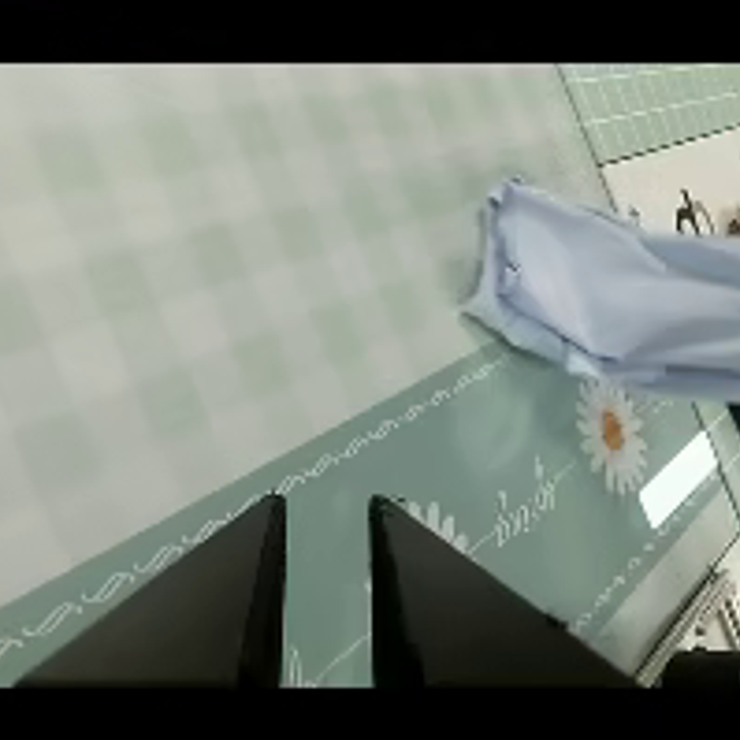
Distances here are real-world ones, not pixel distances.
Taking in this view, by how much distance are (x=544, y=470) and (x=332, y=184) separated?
29.9 cm

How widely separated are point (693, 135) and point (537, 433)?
598 mm

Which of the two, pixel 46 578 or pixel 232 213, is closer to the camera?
pixel 46 578

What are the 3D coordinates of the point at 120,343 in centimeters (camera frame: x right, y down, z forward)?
(-14.3, -1.5, 51.0)

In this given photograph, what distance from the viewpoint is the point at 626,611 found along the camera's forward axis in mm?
790

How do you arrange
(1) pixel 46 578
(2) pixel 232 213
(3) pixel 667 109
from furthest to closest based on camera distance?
1. (3) pixel 667 109
2. (2) pixel 232 213
3. (1) pixel 46 578

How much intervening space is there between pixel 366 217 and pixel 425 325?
0.10m

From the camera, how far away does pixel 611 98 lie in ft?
3.38

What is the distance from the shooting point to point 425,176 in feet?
2.47

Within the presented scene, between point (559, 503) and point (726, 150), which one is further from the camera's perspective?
point (726, 150)

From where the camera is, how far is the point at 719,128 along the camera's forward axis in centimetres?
123.4

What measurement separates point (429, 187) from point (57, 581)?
1.478 ft

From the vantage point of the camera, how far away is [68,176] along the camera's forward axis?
1.689 feet

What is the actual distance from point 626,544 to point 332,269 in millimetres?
389

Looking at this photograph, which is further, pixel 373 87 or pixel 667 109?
pixel 667 109

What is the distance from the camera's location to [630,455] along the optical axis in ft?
2.83

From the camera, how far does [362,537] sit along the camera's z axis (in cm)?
59.8

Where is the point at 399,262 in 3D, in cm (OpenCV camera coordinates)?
(2.3, -8.4, 70.0)

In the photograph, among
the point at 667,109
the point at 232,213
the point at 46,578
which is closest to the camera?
the point at 46,578

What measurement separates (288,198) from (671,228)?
0.58 m

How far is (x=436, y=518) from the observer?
65.4 cm

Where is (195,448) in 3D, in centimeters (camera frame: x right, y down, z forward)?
(-10.4, 4.6, 52.6)

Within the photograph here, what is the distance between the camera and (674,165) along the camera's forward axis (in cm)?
110.2
